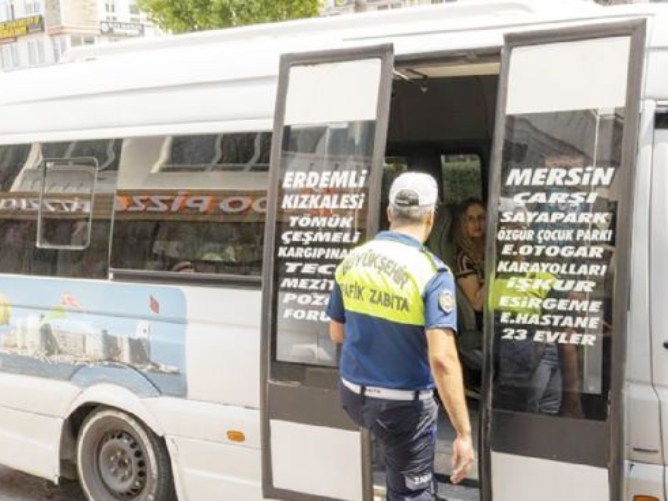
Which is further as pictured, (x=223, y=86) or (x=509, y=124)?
(x=223, y=86)

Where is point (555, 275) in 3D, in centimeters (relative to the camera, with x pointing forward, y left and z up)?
(428, -92, -10)

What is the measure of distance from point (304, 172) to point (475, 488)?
175cm

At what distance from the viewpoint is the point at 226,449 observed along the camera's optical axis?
18.3 feet

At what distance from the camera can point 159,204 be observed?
234 inches

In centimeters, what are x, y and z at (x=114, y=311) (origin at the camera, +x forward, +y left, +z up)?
(605, 125, -35)

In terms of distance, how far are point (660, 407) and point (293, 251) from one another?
6.34ft

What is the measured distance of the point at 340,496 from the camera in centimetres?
492

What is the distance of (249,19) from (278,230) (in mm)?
16568

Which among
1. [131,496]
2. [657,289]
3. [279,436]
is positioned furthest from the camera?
[131,496]

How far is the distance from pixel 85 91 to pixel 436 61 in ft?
8.00

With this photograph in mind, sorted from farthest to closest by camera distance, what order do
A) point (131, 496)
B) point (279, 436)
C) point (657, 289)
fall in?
1. point (131, 496)
2. point (279, 436)
3. point (657, 289)

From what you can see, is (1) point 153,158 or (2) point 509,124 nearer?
(2) point 509,124

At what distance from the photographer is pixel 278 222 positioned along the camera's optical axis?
17.1 feet

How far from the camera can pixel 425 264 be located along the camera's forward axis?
4.12 metres

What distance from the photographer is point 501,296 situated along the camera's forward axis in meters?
4.42

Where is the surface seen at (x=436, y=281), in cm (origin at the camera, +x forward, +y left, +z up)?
(408, -40, -12)

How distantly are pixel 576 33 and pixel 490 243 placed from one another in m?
0.94

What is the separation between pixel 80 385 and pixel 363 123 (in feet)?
8.24

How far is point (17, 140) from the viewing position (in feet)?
22.2

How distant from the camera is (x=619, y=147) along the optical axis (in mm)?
4163

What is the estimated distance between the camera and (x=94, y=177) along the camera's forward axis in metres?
6.31

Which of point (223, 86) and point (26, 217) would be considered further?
point (26, 217)
